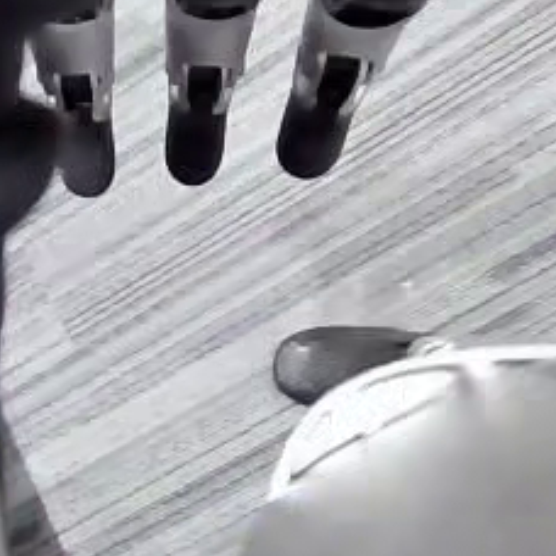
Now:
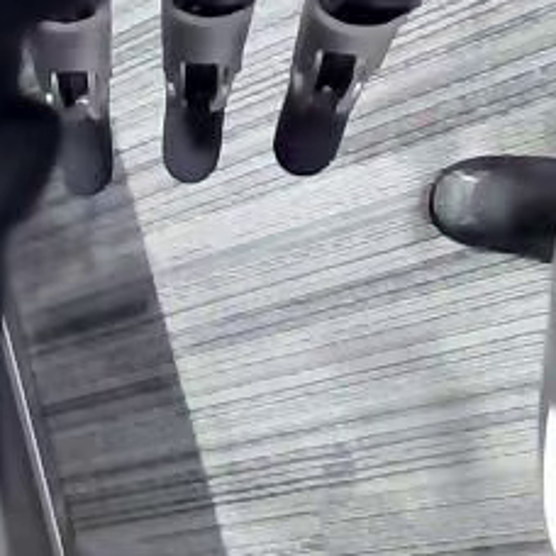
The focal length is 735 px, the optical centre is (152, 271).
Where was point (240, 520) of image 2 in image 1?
out of view
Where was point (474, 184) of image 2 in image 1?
[307, 354]
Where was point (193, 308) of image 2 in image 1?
[84, 520]
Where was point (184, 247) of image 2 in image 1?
[64, 462]
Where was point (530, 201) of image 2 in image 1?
[351, 364]
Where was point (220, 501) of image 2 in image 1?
out of view
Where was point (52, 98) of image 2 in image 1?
on the gripper
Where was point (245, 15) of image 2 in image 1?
on the gripper
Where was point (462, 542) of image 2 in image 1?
out of view
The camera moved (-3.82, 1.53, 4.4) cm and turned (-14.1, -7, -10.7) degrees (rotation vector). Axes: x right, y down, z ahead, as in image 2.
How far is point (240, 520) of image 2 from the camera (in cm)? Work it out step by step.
In image 1: out of view, so can't triangulate
Estimated depth ≈ 61.8 cm
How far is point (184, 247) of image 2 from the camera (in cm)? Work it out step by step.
In image 1: (64, 462)
Lens distortion: small
Without the rotation = (64, 462) rotated by (14.1, 7, 10.7) degrees = (139, 266)
Shift in x = 139 − 184 = -45 px
Pixels from centre = 139 − 152 = -13 px
Depth = (focal length × move right − pixels from centre × move ahead) ÷ shift = (735 × (-3.82) − (-13) × 4.4) ÷ (-45) = (-2807.7 − (-57.2)) ÷ (-45) = -2750.5 ÷ (-45) = 61.1 cm
